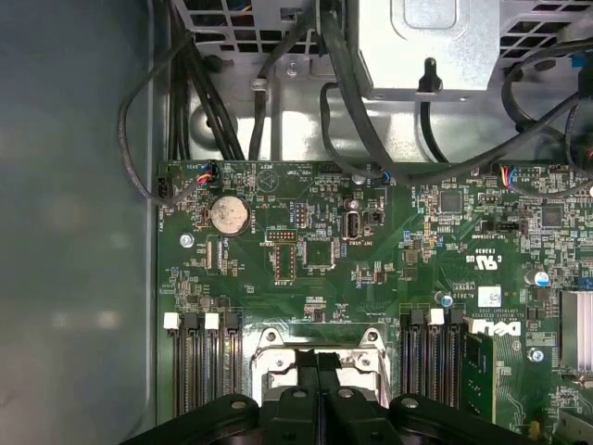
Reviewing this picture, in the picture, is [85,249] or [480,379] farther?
[480,379]

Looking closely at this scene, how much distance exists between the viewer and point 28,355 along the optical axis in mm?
106

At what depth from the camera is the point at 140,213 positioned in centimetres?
18.7

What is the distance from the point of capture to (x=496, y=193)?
20.7 centimetres

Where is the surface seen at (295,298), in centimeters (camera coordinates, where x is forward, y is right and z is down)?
(20.4, -0.1, 4.0)

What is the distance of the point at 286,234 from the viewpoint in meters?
0.204

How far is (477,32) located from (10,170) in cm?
15.1

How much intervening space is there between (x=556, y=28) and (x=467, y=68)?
0.341 ft

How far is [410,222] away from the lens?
8.10 inches

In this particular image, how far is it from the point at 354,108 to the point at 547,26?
12.4 centimetres

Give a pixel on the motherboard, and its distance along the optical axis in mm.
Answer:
(315, 270), 205 mm

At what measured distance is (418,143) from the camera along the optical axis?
22.0 centimetres

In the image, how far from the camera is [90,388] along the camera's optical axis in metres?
0.140

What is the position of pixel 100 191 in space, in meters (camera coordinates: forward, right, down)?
(0.147, -0.079, -0.014)

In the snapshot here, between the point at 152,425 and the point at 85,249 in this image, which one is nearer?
the point at 85,249

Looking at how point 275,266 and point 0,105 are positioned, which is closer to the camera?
point 0,105

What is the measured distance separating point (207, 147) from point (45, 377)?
0.473 feet

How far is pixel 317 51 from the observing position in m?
0.208
